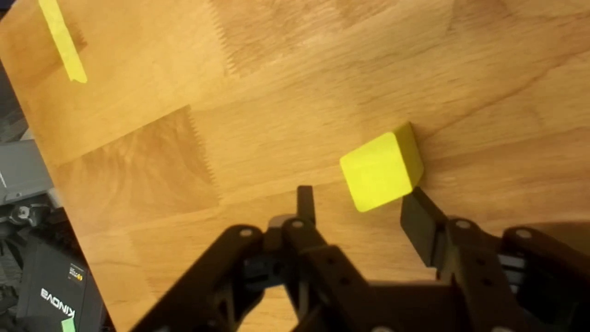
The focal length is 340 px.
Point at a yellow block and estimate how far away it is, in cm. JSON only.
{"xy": [381, 166], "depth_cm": 15.1}
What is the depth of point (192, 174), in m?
0.259
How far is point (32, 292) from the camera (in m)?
1.600
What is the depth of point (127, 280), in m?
0.345
